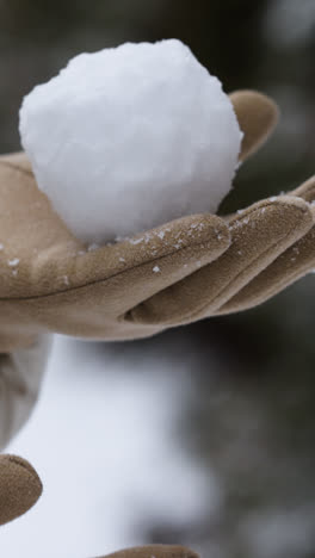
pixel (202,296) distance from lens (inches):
16.0
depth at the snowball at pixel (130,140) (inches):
15.9
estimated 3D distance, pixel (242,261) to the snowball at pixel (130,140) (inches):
2.4
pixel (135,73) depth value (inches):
16.3
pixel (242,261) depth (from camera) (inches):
15.7
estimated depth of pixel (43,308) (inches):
16.9
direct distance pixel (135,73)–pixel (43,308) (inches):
3.8
